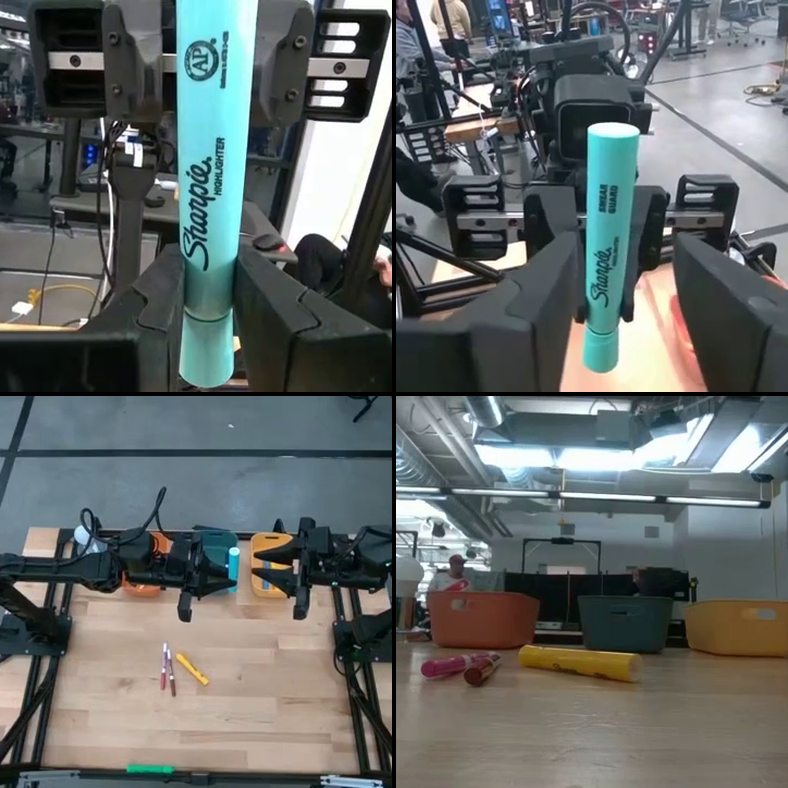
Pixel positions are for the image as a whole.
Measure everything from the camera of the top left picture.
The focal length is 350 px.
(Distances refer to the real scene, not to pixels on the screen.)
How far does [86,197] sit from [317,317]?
1079 millimetres

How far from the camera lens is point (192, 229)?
0.091m

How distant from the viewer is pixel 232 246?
0.093 m

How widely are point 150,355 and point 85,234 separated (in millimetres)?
3208

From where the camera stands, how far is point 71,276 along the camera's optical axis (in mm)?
2389

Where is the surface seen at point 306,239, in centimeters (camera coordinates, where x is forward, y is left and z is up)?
(149.3, -45.8, -18.0)

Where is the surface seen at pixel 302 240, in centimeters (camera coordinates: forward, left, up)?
(149.4, -44.5, -18.5)

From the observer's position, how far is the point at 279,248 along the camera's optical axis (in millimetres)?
1130

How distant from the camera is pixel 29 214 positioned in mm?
3051

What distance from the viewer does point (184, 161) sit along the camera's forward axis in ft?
0.285

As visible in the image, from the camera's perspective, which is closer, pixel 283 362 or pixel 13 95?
pixel 283 362

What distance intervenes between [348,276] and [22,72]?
3.109m

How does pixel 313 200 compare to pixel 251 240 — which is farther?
pixel 313 200

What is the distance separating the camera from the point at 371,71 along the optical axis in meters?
0.199

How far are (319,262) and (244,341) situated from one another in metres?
1.425

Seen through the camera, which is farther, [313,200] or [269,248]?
[313,200]

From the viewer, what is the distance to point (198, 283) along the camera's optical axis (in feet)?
0.311
